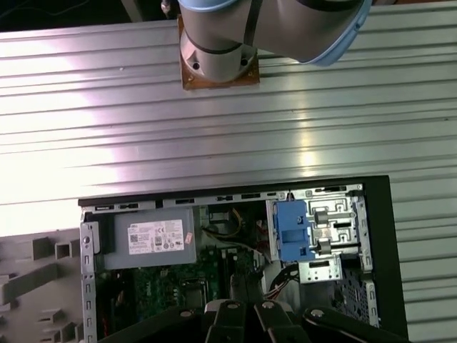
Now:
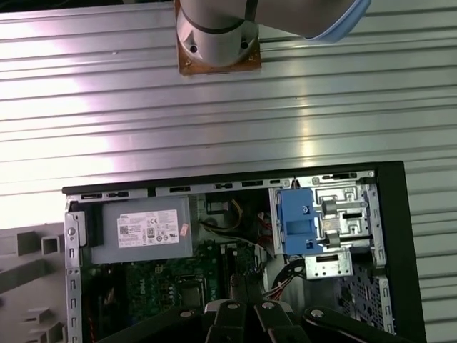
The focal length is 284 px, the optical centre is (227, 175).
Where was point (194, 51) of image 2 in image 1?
[197, 68]
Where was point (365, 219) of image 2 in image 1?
[354, 228]
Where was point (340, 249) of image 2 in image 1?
[330, 256]
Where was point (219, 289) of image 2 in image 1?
[220, 291]
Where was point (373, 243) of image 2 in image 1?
[361, 250]
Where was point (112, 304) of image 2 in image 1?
[121, 305]
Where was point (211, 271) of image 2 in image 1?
[213, 274]
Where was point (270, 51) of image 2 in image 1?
[269, 66]
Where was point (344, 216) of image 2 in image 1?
[335, 225]
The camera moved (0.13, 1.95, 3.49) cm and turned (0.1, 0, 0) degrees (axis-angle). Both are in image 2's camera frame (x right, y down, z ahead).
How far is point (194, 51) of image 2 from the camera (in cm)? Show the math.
Match in image 1: (197, 68)
Lens distortion: small
Without the rotation = (197, 68) rotated by (-0.1, 0, 0) degrees = (197, 69)
Disparity in y = 69 - 51 = 18 px
Pixels from centre = 69 - 175 = -106 px
Depth = (focal length * move down - pixels from centre * move ahead) / disparity = (284 * 1.95 - (-106) * 3.49) / 18 = (553.8 - (-369.94)) / 18 = 923.74 / 18 = 51.3 cm
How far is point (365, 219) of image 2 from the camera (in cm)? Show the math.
Match in image 1: (354, 228)
Lens distortion: small
Without the rotation = (354, 228) rotated by (-0.1, 0, 0) degrees = (354, 229)
Disparity in x = 354 - 365 = -11 px
Pixels from centre = 354 - 227 = 127 px
Depth = (focal length * move right - pixels from centre * move ahead) / disparity = (284 * 0.13 - 127 * 3.49) / (-11) = (36.92 - 443.23) / (-11) = -406.31 / (-11) = 36.9 cm
